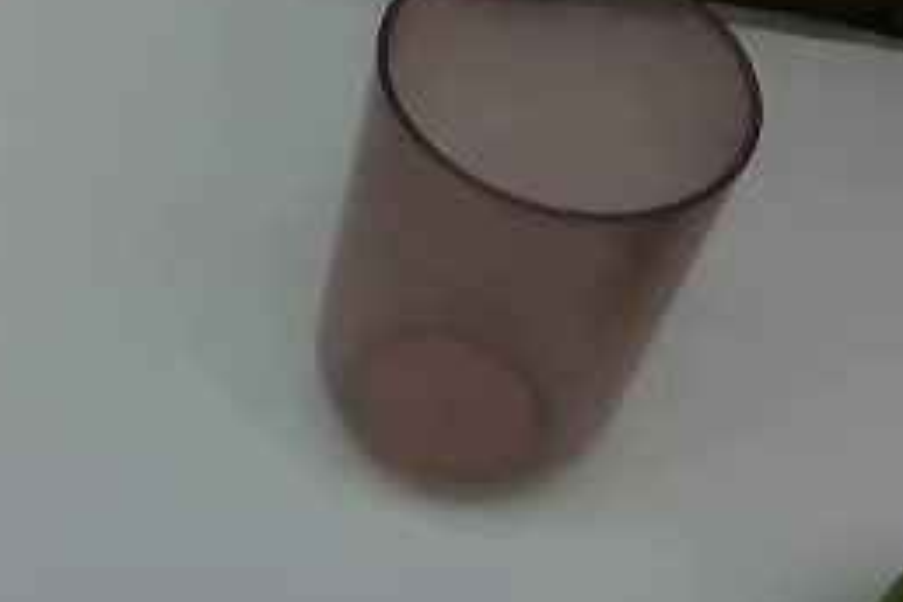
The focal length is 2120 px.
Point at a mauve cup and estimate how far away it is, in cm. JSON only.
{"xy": [561, 127], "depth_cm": 40.6}
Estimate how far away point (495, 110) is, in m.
0.405
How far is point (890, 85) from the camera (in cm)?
52.2
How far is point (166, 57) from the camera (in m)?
0.500
